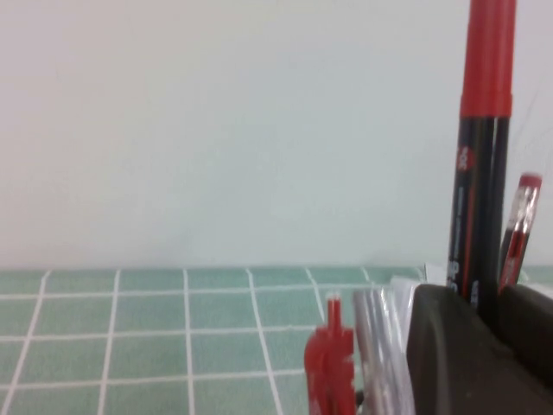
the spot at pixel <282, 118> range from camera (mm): 379
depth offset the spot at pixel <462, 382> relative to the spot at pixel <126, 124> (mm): -282
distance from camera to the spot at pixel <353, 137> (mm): 397
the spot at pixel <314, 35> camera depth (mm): 353
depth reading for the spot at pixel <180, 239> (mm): 412
